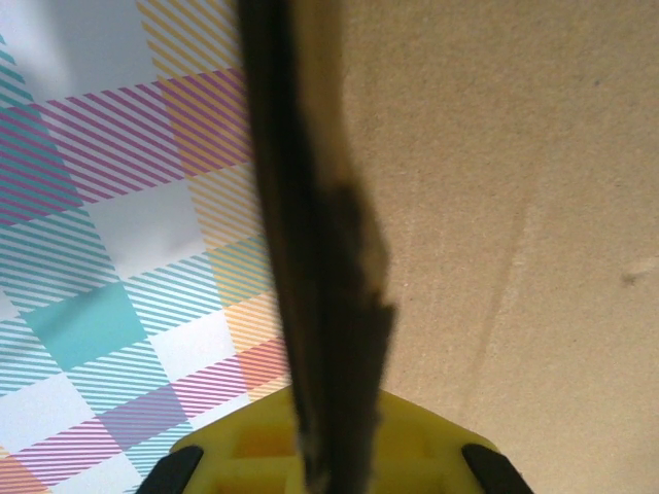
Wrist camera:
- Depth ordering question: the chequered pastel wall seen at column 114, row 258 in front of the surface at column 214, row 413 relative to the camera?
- yes
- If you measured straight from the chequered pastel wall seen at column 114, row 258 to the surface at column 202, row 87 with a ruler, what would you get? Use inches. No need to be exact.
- 7 inches
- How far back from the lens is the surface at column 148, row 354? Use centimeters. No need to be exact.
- Close to 46 centimeters.
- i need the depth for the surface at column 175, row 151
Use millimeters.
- 357 millimeters or so.
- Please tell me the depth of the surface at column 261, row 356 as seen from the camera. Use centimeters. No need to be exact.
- Roughly 56 centimeters.
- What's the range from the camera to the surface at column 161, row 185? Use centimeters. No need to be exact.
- Roughly 37 centimeters.
